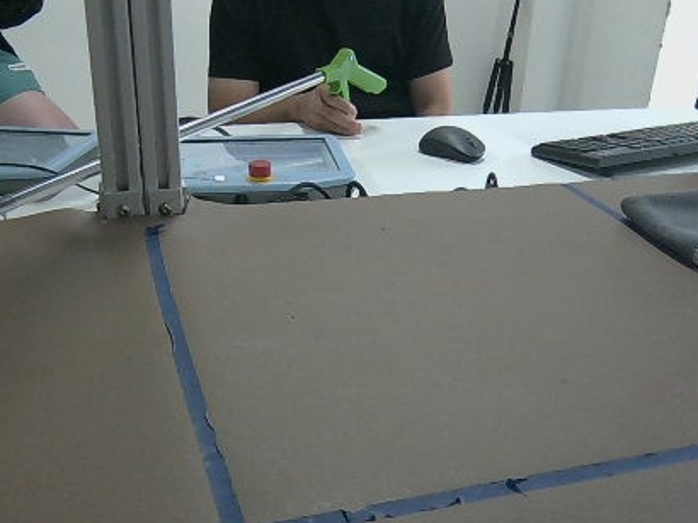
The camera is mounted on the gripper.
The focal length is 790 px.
point <222, 258> depth (from camera)	23in
farther of point <324, 392> and point <329, 57>	point <329, 57>
distant one of point <126, 77>, point <411, 447>	point <126, 77>
distance from camera to point <497, 234>	26in
point <165, 235> camera depth	24in
